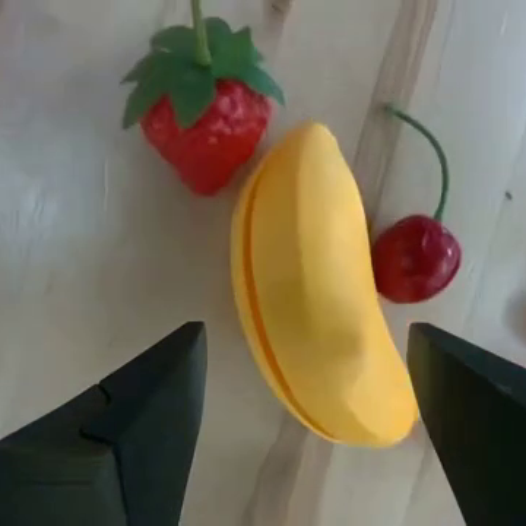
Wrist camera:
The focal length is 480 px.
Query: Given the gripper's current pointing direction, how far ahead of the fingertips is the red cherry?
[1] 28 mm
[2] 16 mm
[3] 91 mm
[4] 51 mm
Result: [1]
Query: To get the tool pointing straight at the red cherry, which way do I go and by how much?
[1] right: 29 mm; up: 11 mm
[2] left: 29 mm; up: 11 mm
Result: [1]
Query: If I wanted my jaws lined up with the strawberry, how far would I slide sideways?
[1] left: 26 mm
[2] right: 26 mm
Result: [1]
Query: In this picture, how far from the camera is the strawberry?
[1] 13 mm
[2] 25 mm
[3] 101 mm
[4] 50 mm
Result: [3]
